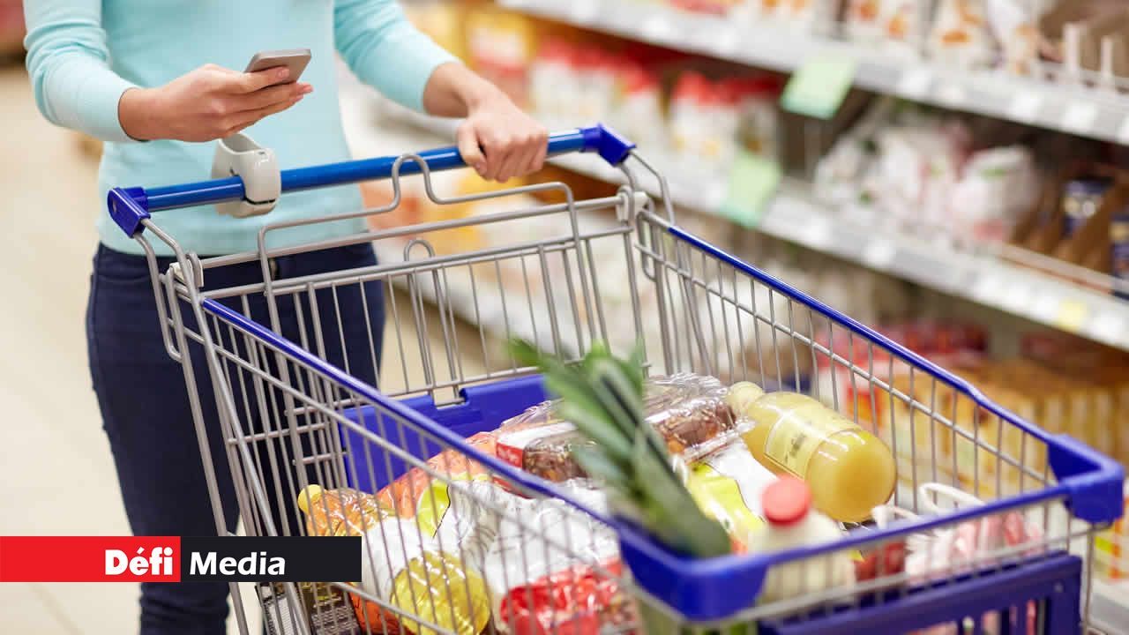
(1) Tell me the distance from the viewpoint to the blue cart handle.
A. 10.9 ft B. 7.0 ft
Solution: B.
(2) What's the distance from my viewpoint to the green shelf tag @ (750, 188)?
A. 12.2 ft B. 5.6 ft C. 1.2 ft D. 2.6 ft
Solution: A.
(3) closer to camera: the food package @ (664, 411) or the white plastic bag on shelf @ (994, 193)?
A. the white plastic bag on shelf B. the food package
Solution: B.
